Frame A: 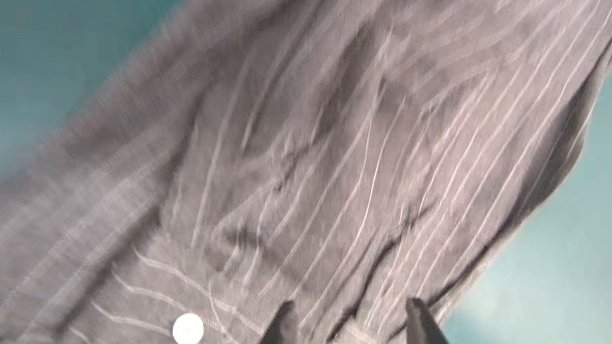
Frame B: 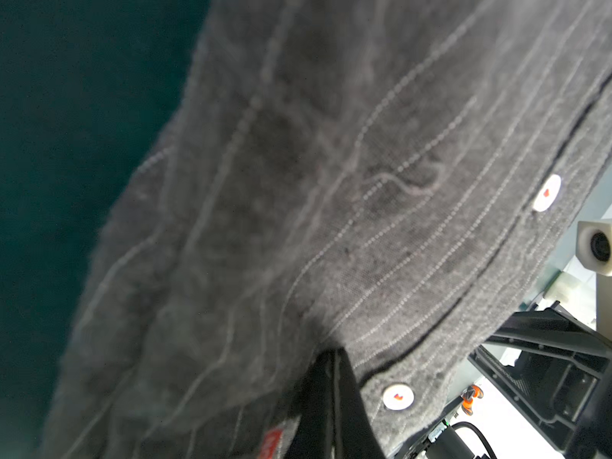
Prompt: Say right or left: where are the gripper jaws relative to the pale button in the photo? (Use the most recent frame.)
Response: Left

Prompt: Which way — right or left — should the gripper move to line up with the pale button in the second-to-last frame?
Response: Left

